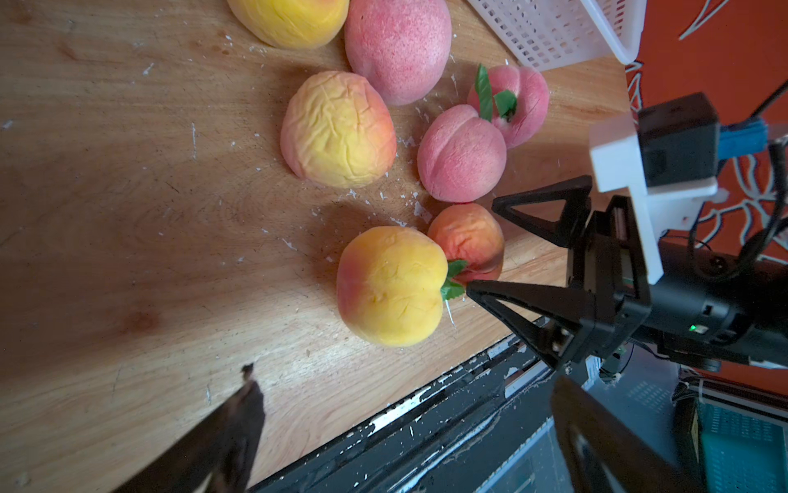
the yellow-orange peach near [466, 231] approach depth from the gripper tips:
0.128 m
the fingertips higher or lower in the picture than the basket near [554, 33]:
lower
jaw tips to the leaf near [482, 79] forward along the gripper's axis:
0.187 m
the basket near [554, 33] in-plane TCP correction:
0.164 m to the right / 0.137 m up
